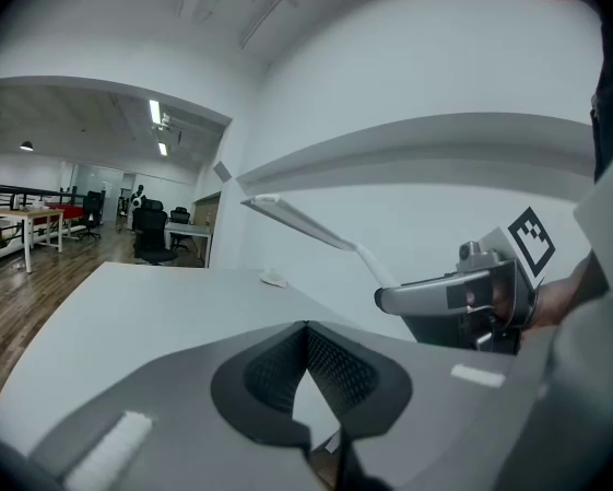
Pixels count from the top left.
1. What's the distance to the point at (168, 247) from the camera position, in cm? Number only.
217.7
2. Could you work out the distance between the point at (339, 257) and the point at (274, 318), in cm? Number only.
38.1
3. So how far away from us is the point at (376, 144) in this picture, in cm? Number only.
57.4
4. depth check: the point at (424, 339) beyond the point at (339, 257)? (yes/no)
no
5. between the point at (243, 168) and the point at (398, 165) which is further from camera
point at (243, 168)
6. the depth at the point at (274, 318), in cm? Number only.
57.4
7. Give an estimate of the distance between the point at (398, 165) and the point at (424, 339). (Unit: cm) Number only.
63.6
